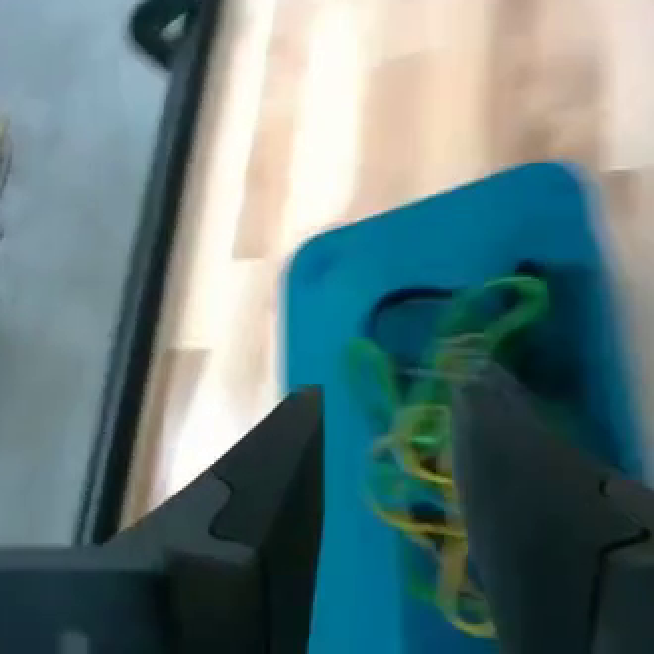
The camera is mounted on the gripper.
**Is the separation between the blue bin at pixel (450, 240) and the tool tip below 3 inches? Write 1 for yes and 0 for no.**
0

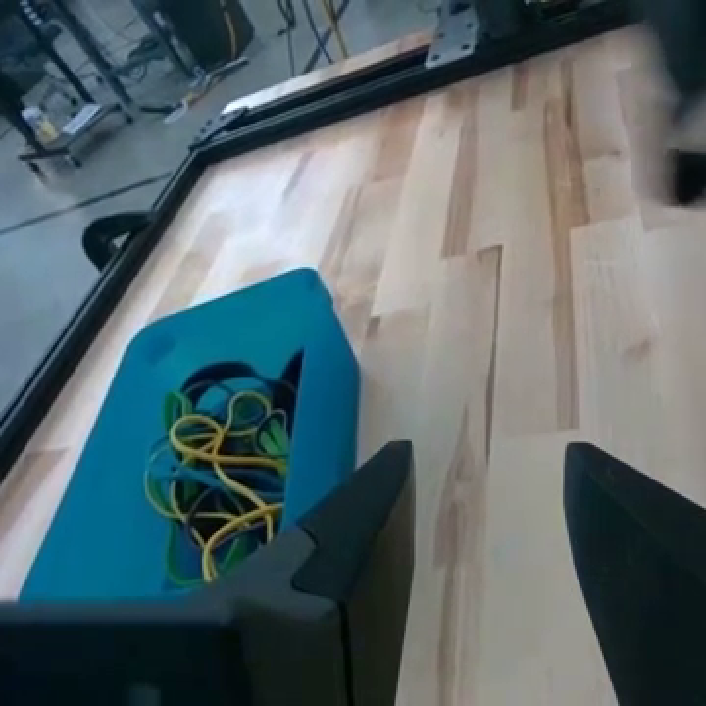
**Is the separation between the blue bin at pixel (273, 322) and the tool tip below 5.4 inches? Write 1 for yes and 0 for no.**
0

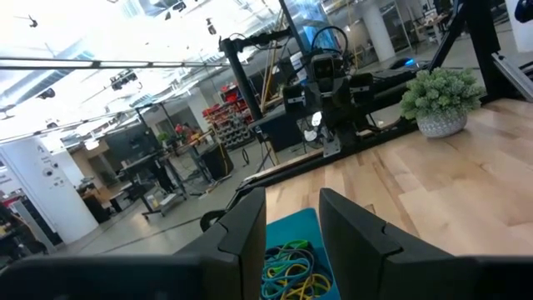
**Is the separation between the blue bin at pixel (296, 227) and the tool tip below 21 inches? Write 1 for yes and 0 for no.**
1

